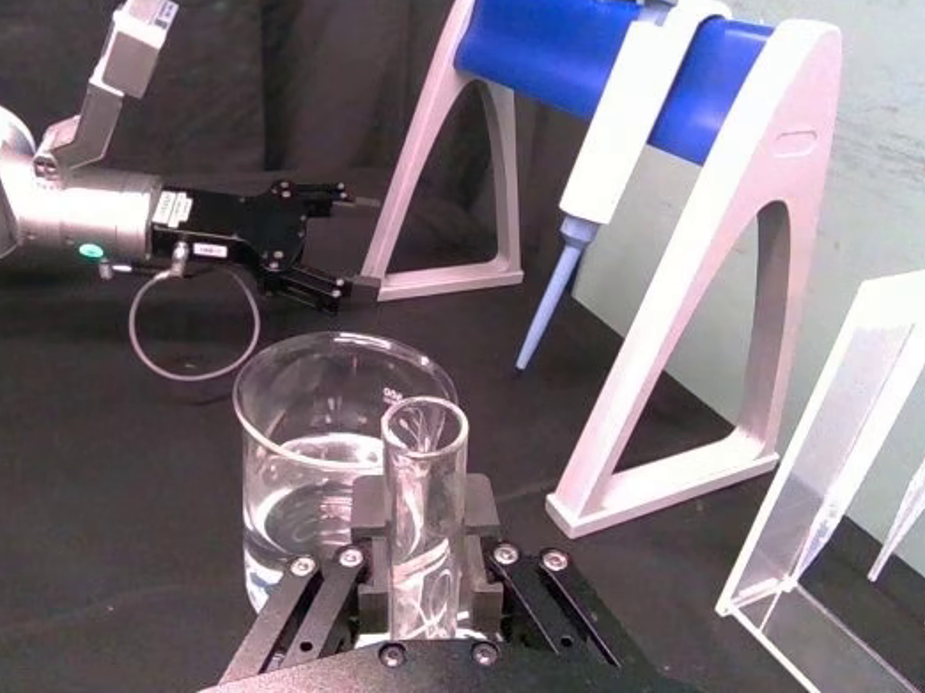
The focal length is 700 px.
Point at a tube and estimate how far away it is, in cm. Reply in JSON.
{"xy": [424, 428], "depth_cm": 14.1}
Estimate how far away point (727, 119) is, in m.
0.33
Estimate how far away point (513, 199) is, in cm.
64.4
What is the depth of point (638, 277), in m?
1.00
